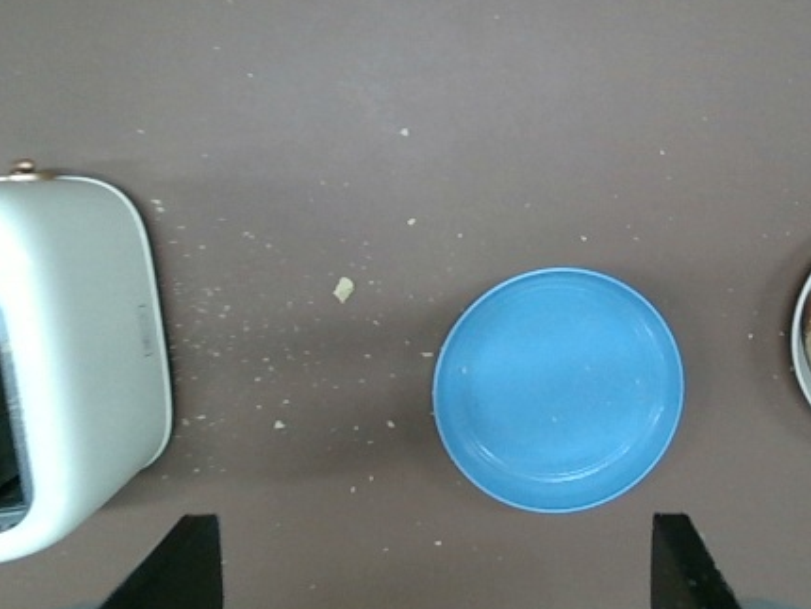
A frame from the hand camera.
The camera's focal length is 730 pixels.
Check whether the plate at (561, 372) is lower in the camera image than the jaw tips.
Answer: No.
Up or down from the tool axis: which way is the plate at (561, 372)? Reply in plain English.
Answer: Move the gripper down.
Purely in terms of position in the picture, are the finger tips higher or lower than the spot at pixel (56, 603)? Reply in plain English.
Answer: The finger tips are higher in the picture.
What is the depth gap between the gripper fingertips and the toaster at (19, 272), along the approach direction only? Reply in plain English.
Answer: Around 24.4 centimetres to go.
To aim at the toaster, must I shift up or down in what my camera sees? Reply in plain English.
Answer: Go up to aim at the toaster.
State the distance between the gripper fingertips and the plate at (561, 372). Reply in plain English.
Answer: Around 43.2 centimetres to the plate at (561, 372).
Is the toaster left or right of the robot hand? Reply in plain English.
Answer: Confirmed: left.
